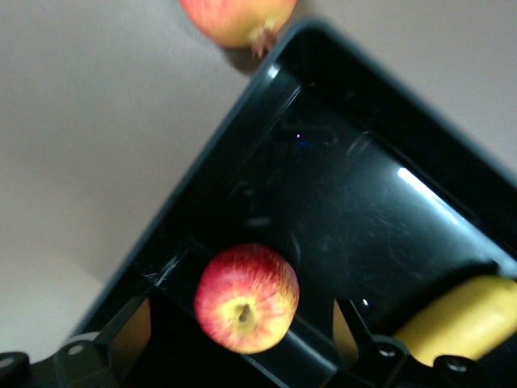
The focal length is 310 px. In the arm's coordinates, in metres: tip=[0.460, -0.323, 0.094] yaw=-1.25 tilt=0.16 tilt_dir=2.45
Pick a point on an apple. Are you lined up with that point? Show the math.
Apple: pixel (245, 297)
Where the gripper would land: (252, 285)
Gap right in the picture ≈ -0.004 m
Gap up in the picture ≈ -0.008 m
Picture right, in the arm's axes = (cos(yaw), sin(yaw)) = (cos(-1.25), sin(-1.25)) = (0.315, -0.949)
Picture up, in the arm's axes = (-sin(yaw), cos(yaw)) = (0.949, 0.315)
Move = gap right · picture right + gap up · picture up = -0.004 · (0.315, -0.949) + (-0.008) · (0.949, 0.315) = (-0.009, 0.001) m
Target = tip + move = (0.460, -0.323) + (-0.009, 0.001) = (0.451, -0.322) m
Distance to move = √((-0.009)² + 0.001²) = 0.009 m
Lined up (within 0.02 m)? 0.009 < 0.02, so yes
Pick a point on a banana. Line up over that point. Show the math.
Banana: pixel (464, 318)
Where the gripper would land: (252, 285)
Gap right in the picture ≈ 0.144 m
Gap up in the picture ≈ -0.034 m
Picture right, in the arm's axes = (cos(yaw), sin(yaw)) = (cos(-1.25), sin(-1.25)) = (0.315, -0.949)
Picture up, in the arm's axes = (-sin(yaw), cos(yaw)) = (0.949, 0.315)
Move = gap right · picture right + gap up · picture up = 0.144 · (0.315, -0.949) + (-0.034) · (0.949, 0.315) = (0.013, -0.147) m
Target = tip + move = (0.460, -0.323) + (0.013, -0.147) = (0.473, -0.470) m
Distance to move = √(0.013² + (-0.147)²) = 0.148 m
Lined up before the move (within 0.02 m)? 0.148 ≥ 0.02, so no
